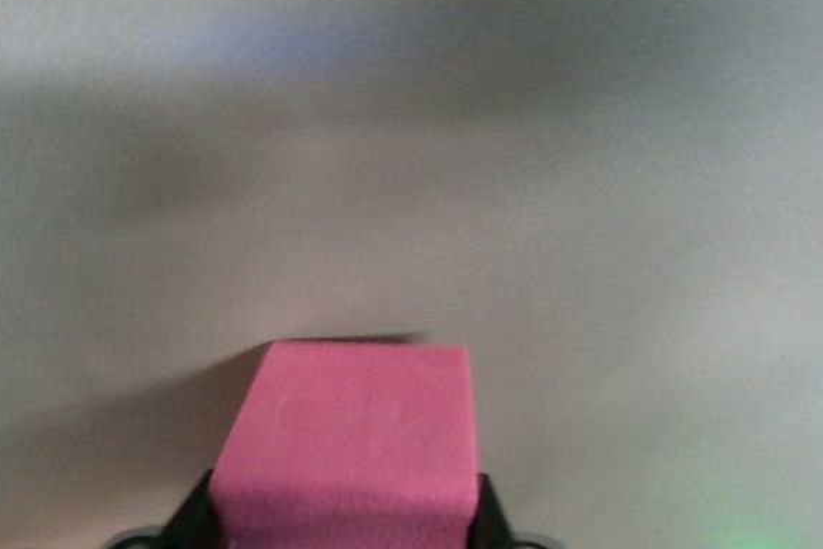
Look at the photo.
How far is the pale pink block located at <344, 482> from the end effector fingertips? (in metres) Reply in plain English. It's 0.04 m.
